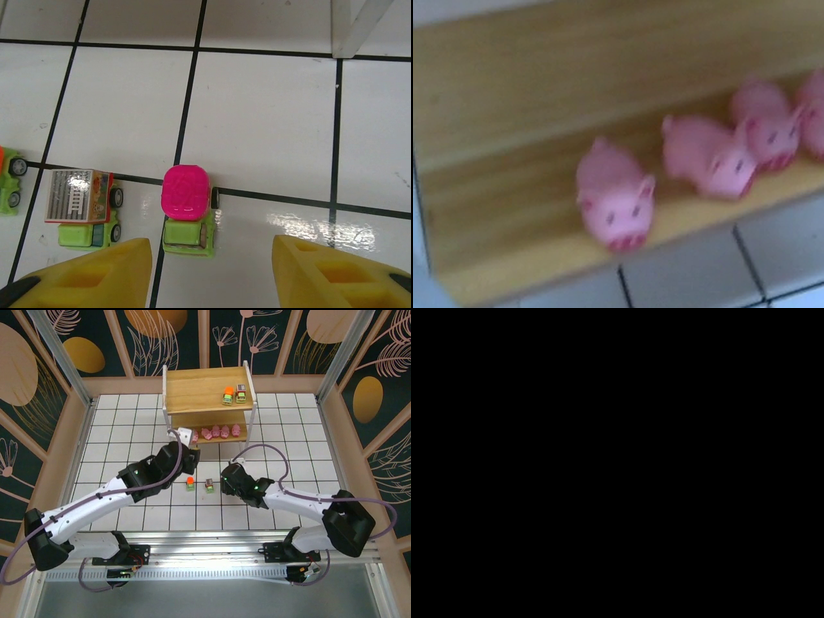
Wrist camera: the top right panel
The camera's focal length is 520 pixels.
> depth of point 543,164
26.6 centimeters.
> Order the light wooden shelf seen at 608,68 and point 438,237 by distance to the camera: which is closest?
Point 438,237.
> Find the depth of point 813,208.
42.4 centimeters.
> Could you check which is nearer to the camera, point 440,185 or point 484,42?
Point 440,185.
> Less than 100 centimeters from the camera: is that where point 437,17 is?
Yep.
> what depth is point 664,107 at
28.6 centimeters.
